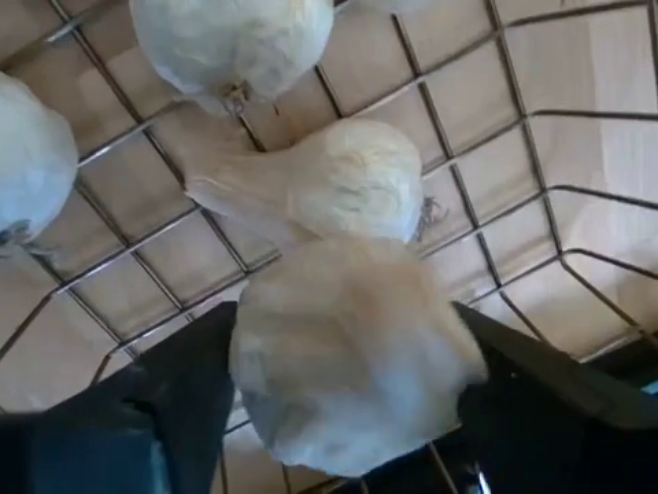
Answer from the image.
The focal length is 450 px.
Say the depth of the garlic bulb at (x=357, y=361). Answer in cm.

~8.4 cm

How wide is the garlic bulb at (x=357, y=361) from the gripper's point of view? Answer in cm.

~4.5 cm

